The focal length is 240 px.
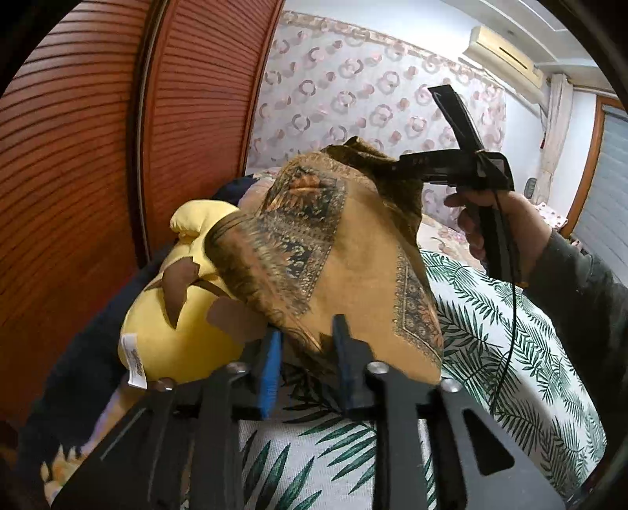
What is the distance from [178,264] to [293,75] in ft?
6.553

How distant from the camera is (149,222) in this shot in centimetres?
58.0

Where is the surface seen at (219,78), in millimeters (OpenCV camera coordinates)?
(-305, -650, 622)

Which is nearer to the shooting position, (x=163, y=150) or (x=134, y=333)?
(x=134, y=333)

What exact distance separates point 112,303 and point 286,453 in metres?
0.506

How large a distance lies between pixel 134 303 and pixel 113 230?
1.106ft

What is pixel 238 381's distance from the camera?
70 millimetres

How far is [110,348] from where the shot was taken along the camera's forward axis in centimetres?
32.4

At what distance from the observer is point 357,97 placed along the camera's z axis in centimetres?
160.4

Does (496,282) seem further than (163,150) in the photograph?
No

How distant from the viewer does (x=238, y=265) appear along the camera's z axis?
0.355 feet

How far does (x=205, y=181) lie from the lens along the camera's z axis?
84.3 centimetres

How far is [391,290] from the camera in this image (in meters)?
0.147

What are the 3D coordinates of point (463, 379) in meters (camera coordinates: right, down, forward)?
(0.156, 0.115, 0.186)

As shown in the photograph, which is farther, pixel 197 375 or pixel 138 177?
pixel 138 177

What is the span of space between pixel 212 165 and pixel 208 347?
81.3cm

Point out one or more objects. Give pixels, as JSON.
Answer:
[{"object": "air conditioner", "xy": [506, 59]}, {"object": "ribbed reddish-brown wardrobe door", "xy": [97, 165]}, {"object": "gold patterned cloth", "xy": [353, 274]}]

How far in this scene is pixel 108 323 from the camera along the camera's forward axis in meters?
0.362
